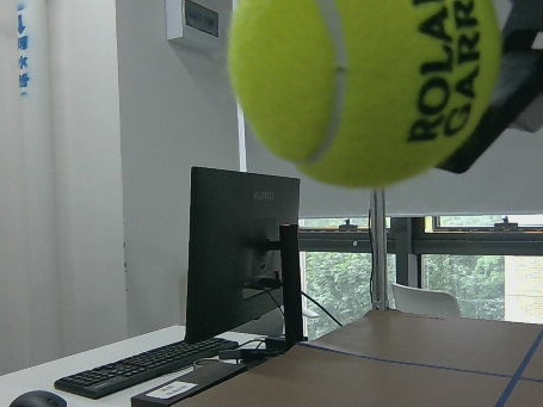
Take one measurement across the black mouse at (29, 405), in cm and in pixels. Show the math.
True size ≈ 9.8 cm
Opposite edges: (10, 405), (66, 405)
Apparent size = 66 − 10 = 56 px
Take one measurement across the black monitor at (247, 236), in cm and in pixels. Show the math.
True size ≈ 31.4 cm
Opposite edges: (244, 323), (250, 173)
Apparent size = √((250 − 244)² + (323 − 173)²) = 150 px
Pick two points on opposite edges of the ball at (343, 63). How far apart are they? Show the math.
True size ≈ 6.6 cm
Opposite edges: (228, 63), (498, 63)
Apparent size = 498 − 228 = 270 px
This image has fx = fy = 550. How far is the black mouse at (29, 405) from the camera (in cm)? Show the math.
Distance from the camera = focal length × true size / apparent size = 550 × 9.8 / 56 = 96.2 cm
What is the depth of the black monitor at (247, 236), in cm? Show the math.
Distance from the camera = focal length × true size / apparent size = 550 × 31.4 / 150 = 115.1 cm
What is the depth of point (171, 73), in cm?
251.1
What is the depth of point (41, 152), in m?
2.317
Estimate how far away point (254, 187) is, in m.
1.178
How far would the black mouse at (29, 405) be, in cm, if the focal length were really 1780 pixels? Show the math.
Distance from the camera = focal length × true size / apparent size = 1780 × 9.8 / 56 = 311.5 cm
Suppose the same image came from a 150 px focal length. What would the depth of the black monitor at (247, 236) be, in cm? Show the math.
Distance from the camera = focal length × true size / apparent size = 150 × 31.4 / 150 = 31.4 cm
